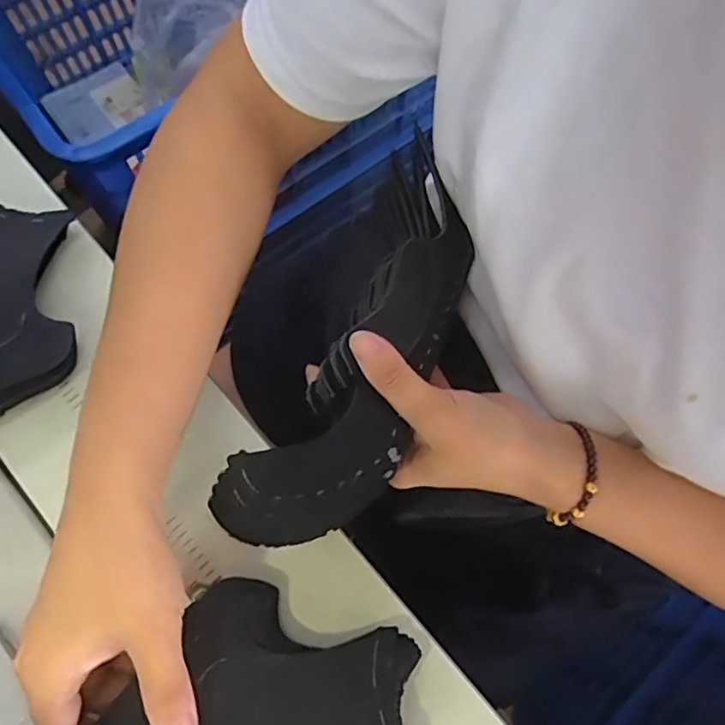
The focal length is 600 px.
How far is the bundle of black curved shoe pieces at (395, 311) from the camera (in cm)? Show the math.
Edge pixels: (430, 143), (222, 529)
Physical span ≈ 22.8 cm
Apparent span = √((430 - 222)² + (529 - 143)²) = 438 px
Distance from the camera = focal length · physical span / apparent span = 600 · 22.8 / 438 = 31.2 cm
